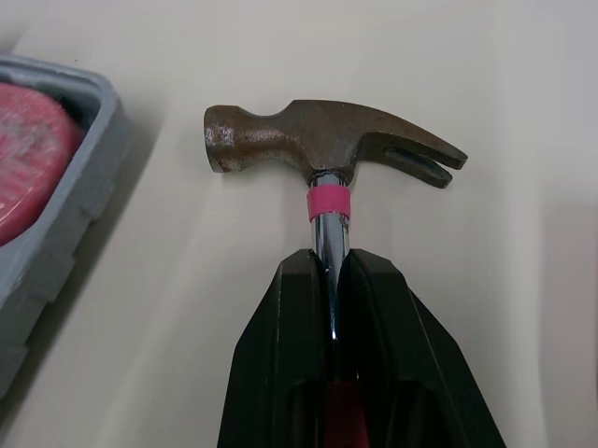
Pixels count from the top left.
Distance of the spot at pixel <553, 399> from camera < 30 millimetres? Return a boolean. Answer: false
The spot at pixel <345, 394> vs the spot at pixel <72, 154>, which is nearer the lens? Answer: the spot at pixel <345, 394>
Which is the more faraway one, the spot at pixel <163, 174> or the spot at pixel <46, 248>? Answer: the spot at pixel <163, 174>
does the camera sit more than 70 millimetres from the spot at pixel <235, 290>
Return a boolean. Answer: true
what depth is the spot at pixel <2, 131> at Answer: 99 millimetres
